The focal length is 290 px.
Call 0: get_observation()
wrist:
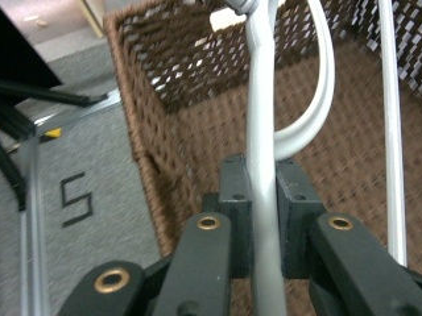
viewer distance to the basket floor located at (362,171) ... 25 centimeters.
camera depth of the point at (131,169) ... 102 centimeters.
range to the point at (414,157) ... 25 centimeters.
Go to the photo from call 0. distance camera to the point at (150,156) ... 19 centimeters.
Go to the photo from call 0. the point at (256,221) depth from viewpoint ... 9 centimeters.
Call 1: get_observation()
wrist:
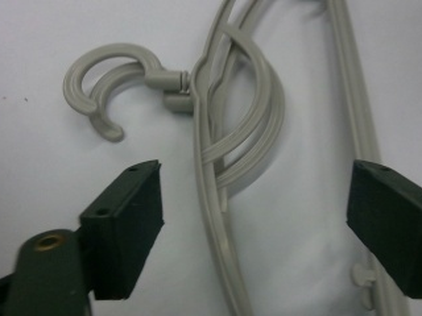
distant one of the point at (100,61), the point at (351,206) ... The point at (100,61).
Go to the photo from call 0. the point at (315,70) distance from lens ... 32 centimeters.
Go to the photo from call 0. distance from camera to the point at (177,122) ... 32 centimeters.
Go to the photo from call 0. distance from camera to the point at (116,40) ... 23 centimeters.
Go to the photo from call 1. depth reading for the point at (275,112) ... 19 centimeters.
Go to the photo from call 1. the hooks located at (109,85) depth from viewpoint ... 21 centimeters.
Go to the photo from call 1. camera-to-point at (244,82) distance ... 21 centimeters.
